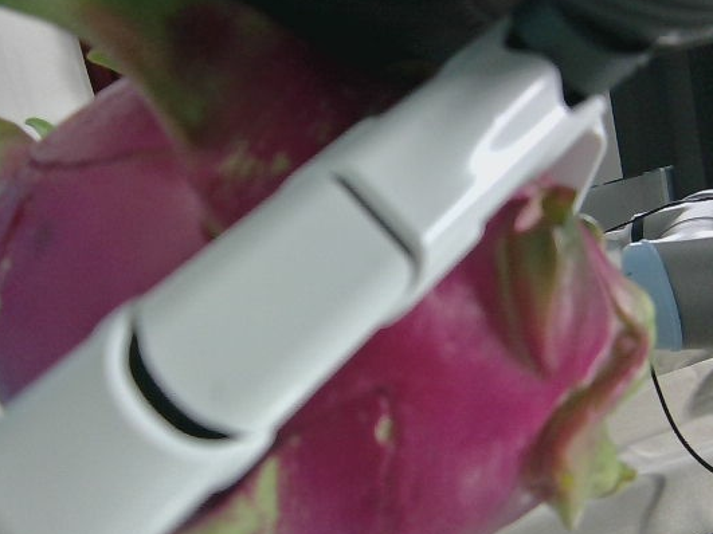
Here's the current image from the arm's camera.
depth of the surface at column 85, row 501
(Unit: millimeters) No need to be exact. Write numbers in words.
Fifty-two millimetres
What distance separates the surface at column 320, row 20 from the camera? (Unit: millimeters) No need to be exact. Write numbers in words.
Eighty-four millimetres
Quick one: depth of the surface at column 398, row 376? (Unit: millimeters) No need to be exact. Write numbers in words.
Eighty-two millimetres
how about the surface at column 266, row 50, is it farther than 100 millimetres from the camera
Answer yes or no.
No
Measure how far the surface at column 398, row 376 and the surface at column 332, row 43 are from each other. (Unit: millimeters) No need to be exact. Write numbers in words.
Forty-eight millimetres
